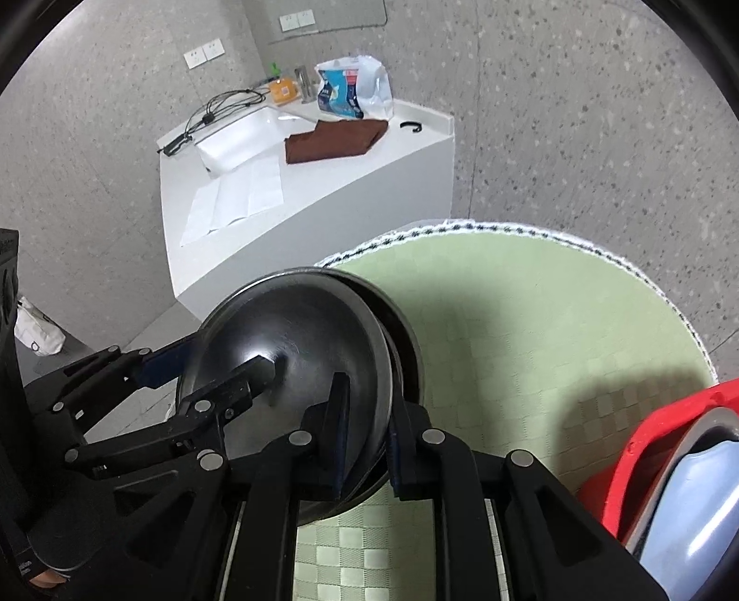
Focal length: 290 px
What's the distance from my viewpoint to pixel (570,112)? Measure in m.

approximately 0.278 m

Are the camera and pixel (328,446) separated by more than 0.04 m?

yes

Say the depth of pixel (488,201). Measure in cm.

approximately 55.7 cm

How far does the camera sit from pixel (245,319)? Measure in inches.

approximately 6.1 in

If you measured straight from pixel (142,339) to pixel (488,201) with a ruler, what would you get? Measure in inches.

approximately 75.9 in

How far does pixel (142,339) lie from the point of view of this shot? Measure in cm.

approximately 140.3 cm

